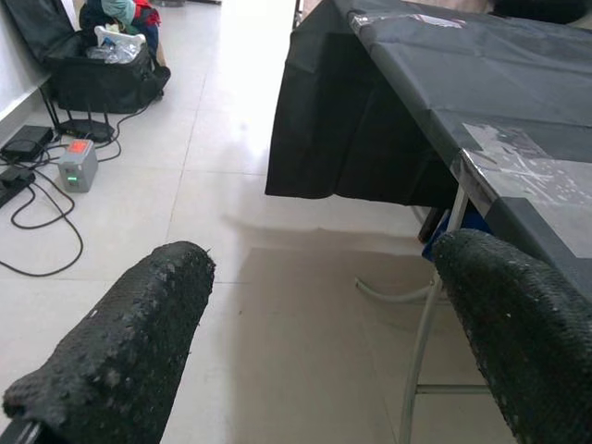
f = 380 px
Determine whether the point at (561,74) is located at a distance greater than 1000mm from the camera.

no

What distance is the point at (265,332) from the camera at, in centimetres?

90.8cm

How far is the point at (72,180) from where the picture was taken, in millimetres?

1156mm

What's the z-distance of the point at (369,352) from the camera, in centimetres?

92.4cm

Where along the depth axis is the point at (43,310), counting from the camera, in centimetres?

85.0cm

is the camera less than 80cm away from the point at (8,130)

no

